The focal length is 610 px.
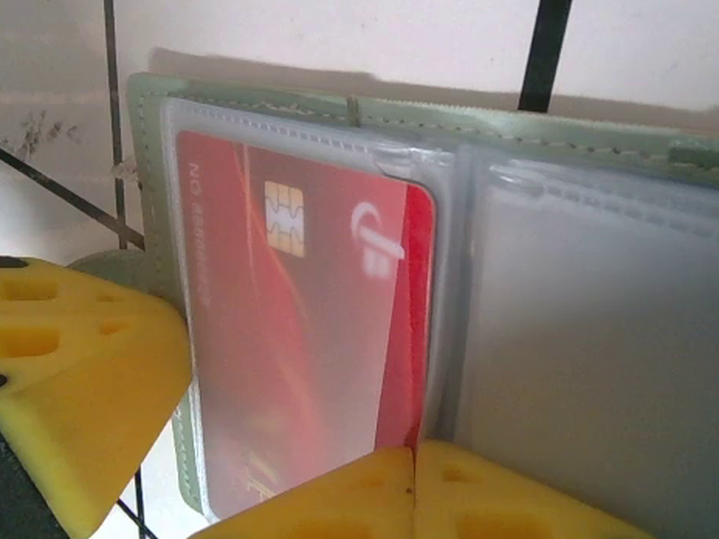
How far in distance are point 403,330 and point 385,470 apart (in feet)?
0.064

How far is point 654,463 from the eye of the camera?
70 millimetres

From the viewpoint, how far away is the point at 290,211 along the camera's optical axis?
0.100 meters

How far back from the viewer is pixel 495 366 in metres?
0.081

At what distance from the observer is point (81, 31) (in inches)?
5.50

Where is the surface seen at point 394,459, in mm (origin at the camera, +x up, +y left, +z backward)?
(-26, -5, -85)

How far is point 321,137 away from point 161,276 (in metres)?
0.062

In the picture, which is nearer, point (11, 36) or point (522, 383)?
point (522, 383)

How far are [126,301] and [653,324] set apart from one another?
0.328ft

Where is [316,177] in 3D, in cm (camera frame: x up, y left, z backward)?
(1.4, 0.6, -9.4)

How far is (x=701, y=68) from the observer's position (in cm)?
5.9

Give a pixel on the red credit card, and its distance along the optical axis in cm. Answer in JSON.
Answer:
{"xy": [295, 324], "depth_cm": 10.6}

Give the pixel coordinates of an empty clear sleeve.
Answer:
(681, 370)

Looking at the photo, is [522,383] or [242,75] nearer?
[522,383]

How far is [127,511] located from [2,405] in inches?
4.82

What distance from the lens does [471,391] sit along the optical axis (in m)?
0.085

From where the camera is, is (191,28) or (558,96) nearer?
(558,96)

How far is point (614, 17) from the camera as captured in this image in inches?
2.48

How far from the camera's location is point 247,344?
11.7cm
